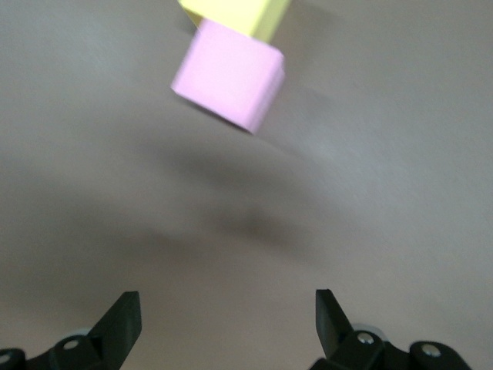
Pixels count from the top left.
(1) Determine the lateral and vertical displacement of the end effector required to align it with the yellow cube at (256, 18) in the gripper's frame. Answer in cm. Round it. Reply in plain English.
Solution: The move is 2 cm right and 17 cm up.
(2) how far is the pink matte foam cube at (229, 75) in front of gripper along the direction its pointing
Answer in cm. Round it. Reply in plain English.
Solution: Close to 7 cm.
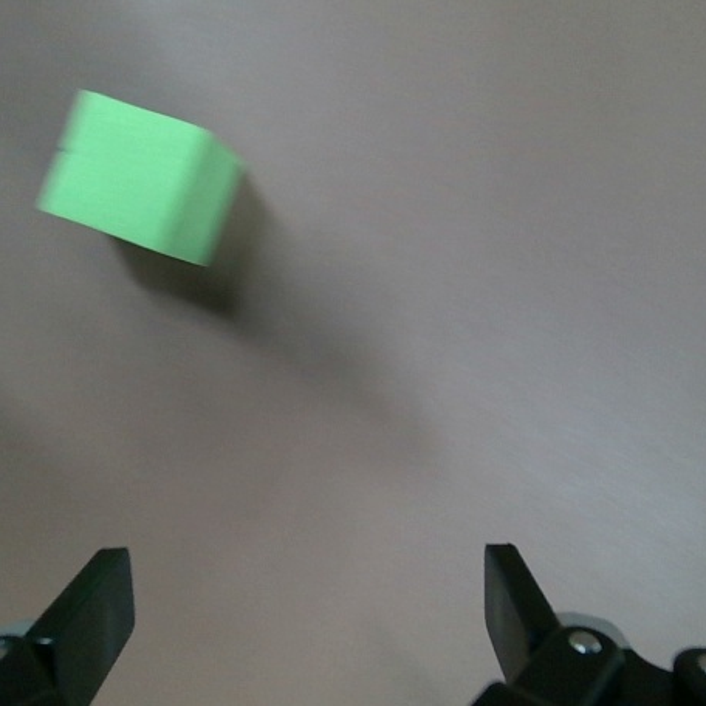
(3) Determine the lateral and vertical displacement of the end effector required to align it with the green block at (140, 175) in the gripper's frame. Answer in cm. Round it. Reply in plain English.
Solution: The move is 8 cm left and 12 cm up.
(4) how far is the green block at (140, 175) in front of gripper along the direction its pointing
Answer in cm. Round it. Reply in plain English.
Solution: Close to 12 cm.
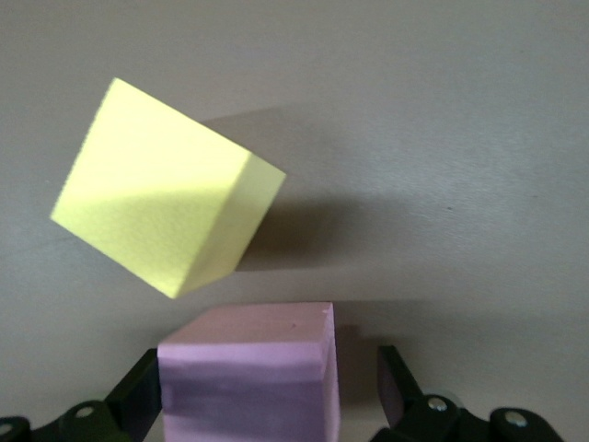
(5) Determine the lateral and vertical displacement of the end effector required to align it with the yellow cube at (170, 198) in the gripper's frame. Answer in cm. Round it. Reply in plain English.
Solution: The move is 4 cm left and 7 cm up.
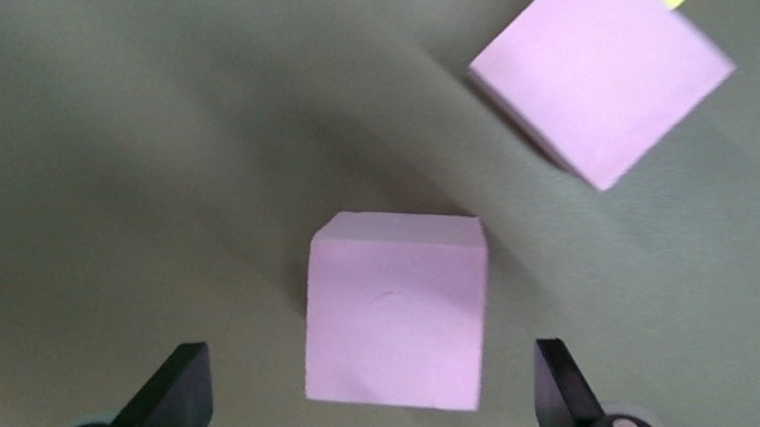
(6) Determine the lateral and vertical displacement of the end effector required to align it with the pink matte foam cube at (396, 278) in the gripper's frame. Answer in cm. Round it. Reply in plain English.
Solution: The move is 1 cm right and 1 cm up.
